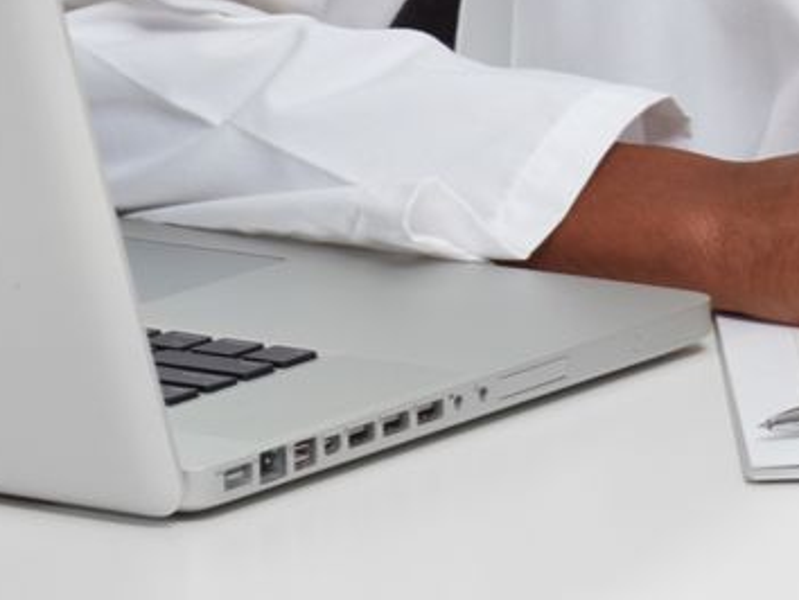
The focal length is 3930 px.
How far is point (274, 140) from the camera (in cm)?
131.8
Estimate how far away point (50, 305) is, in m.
0.980
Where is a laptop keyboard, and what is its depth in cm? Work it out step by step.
Location: (215, 362)
Endpoints: (154, 364), (319, 353)
Span in pixels = sqrt((319 - 154)^2 + (364 - 353)^2) = 165 px
True span: about 4.6 cm
Depth = focal length * true span / span in pixels = 3930 * 4.6 / 165 = 109.6 cm
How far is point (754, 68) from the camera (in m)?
1.509
